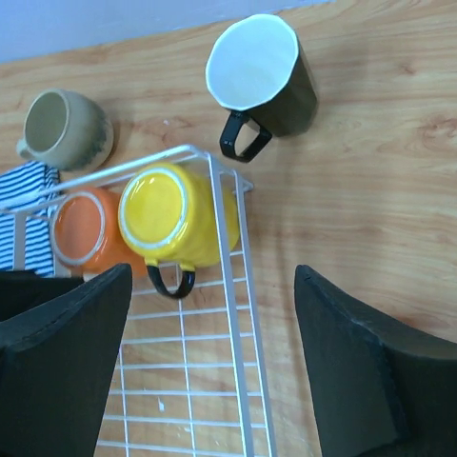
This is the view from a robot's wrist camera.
In this image, is the orange mug at pixel (88, 242) less than 40 centimeters from the tips of the fingers? Write 1 for yes and 0 for no.
=> 1
Q: lateral offset of the dish rack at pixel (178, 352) from the end effector's fingertips.
=> Estimate: 5 centimeters to the left.
How far left or right should I steer the arm to line up with the black mug at pixel (256, 70)?
=> 3 centimeters to the right, roughly.
Suppose you drive the end effector forward by 10 centimeters. Would you still come up short of the beige cup? Write 1 for yes and 0 for no.
=> 1
Camera view: the beige cup left or right of the gripper?
=> Left, as far as I can tell.
